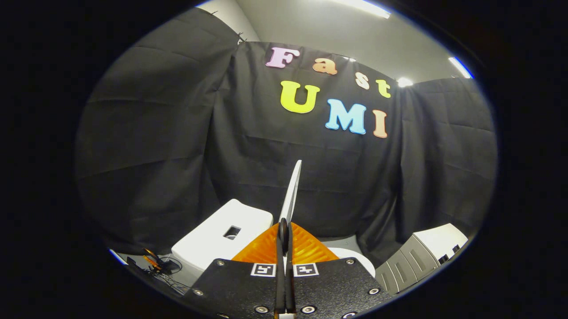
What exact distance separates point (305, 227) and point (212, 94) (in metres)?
1.447

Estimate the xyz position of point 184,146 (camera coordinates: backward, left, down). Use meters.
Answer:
(-0.746, 0.657, -0.139)

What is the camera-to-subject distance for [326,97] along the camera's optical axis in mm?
1120

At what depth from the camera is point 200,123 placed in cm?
84.0

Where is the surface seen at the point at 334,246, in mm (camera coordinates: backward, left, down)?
(-993, -385, 772)

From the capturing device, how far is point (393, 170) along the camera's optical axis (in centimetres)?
113.4

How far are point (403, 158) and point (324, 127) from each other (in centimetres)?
83.3

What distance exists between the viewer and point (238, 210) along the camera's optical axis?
0.467m

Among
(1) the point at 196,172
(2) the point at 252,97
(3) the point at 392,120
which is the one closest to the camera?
(1) the point at 196,172

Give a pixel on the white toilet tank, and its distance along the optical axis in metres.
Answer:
(208, 241), 0.274 metres

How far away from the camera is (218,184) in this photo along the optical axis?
1.012m

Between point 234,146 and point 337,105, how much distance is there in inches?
37.48

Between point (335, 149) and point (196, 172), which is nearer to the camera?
point (196, 172)

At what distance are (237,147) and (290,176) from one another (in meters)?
0.473

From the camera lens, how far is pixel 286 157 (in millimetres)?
1104

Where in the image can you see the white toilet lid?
(292, 195)

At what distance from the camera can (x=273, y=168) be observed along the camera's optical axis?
3.580 feet

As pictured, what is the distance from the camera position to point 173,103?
584 millimetres
